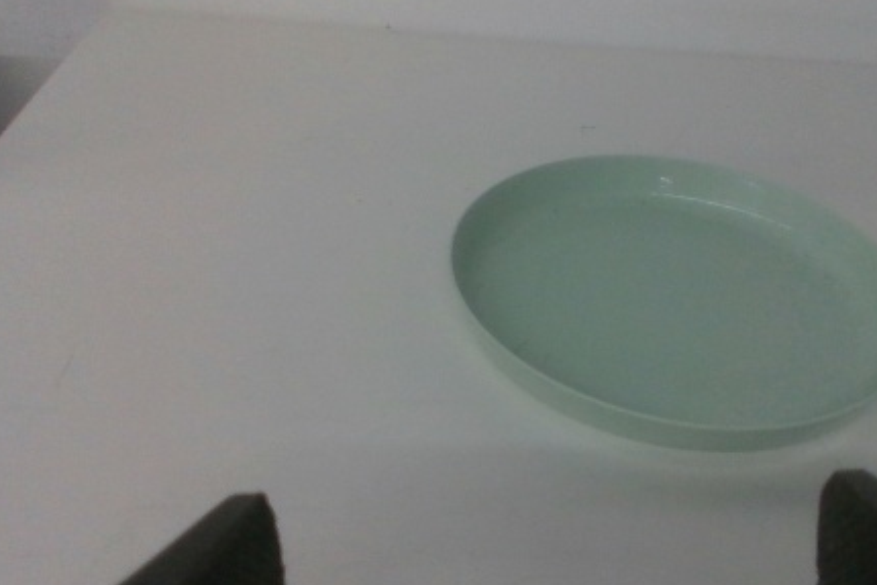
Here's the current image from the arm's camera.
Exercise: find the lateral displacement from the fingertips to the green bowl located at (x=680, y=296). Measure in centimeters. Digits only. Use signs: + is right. 5.8
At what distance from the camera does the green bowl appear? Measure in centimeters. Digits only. 38.2
